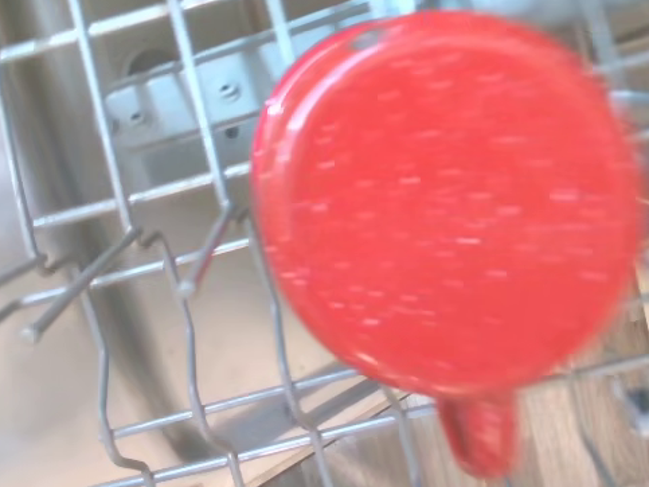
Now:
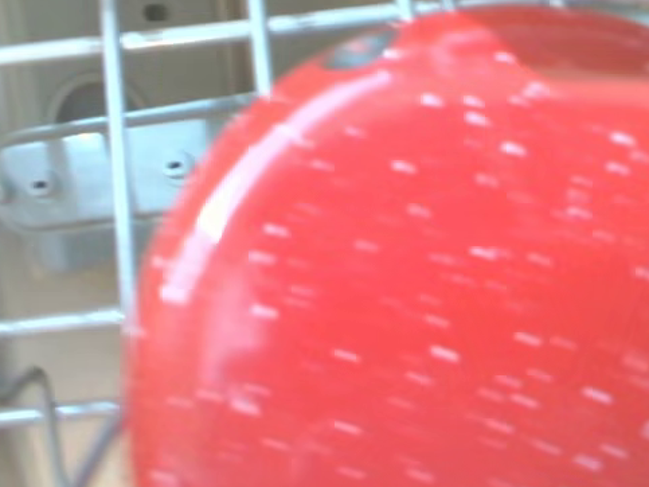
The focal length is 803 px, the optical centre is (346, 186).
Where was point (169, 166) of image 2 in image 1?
[221, 89]
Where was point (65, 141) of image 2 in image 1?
[148, 85]
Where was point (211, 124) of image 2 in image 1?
[244, 55]
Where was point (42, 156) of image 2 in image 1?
[134, 97]
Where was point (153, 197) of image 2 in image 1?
[214, 113]
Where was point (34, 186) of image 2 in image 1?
[132, 118]
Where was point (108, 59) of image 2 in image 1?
[175, 18]
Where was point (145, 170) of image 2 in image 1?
[205, 95]
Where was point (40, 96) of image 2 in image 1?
[114, 64]
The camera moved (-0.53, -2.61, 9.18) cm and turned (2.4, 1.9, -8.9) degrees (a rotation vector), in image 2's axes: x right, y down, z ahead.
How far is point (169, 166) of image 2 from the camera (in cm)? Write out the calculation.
In image 1: (221, 89)
Lens distortion: small
Without the rotation = (221, 89) rotated by (-2.4, -1.9, 8.9) degrees = (208, 102)
Shift in y = 102 - 166 = -64 px
Pixels from centre = 102 - 186 = -84 px
Depth = (focal length * move down - pixels from centre * move ahead) / shift = (803 * (-2.61) - (-84) * 9.18) / (-64) = (-2095.83 - (-771.12)) / (-64) = -1324.71 / (-64) = 20.7 cm
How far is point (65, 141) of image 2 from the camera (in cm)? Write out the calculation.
In image 1: (148, 85)
Lens distortion: small
Without the rotation = (148, 85) rotated by (-2.4, -1.9, 8.9) degrees = (136, 87)
Shift in x = 136 - 65 = 71 px
Pixels from centre = 136 - 346 = -210 px
Depth = (focal length * move right - pixels from centre * move ahead) / shift = (803 * (-0.53) - (-210) * 9.18) / 71 = (-425.59 - (-1927.8)) / 71 = 1502.21 / 71 = 21.2 cm
